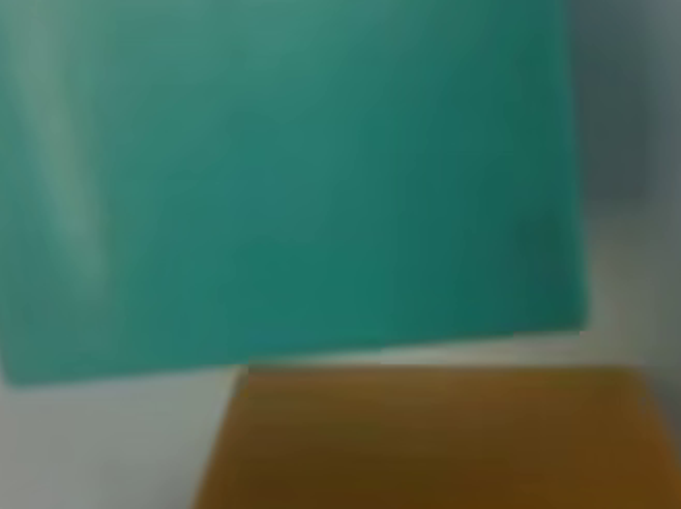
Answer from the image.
Input: Depth of the teal cube at pixel <257, 92> from the viewer? No need to be exact.
Output: about 9 cm
Input: Depth of the surface at <433, 447> from the viewer? No need to be exact.
Output: about 12 cm
Input: Depth of the surface at <129, 325> from the viewer? No need to be exact.
Output: about 9 cm
